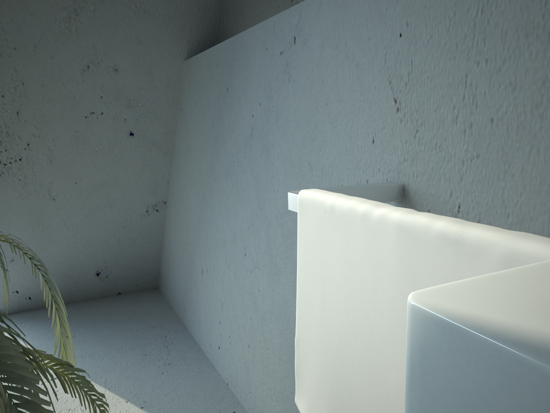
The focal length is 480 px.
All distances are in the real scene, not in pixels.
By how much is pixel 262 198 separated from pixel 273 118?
9.3 inches

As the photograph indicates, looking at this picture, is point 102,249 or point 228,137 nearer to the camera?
point 228,137

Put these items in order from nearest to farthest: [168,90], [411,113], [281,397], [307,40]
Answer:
[411,113], [307,40], [281,397], [168,90]

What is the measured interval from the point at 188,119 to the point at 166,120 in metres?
0.19

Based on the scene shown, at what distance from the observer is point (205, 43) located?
188 cm

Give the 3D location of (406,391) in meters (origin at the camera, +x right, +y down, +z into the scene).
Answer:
(0.06, 0.08, 0.21)

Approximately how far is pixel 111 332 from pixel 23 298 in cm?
61

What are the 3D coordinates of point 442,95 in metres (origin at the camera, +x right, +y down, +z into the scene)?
(0.25, -0.16, 0.70)

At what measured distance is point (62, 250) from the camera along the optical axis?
2.40m

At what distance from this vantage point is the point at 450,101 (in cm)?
68

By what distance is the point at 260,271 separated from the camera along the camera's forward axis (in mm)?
1399

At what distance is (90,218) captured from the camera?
231cm

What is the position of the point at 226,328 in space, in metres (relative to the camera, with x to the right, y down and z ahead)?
(-0.18, 0.45, 1.75)

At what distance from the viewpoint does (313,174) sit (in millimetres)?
1059

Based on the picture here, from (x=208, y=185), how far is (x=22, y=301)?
1473 millimetres

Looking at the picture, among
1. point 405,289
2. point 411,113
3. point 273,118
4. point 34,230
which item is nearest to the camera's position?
point 405,289

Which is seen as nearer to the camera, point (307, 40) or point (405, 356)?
point (405, 356)

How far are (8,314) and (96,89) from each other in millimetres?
1461

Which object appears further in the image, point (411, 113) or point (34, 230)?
point (34, 230)

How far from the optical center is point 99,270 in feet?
8.56

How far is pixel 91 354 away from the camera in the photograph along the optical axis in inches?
82.2

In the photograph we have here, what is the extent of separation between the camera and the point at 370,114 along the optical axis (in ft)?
2.80

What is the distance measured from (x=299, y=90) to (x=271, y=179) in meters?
0.28
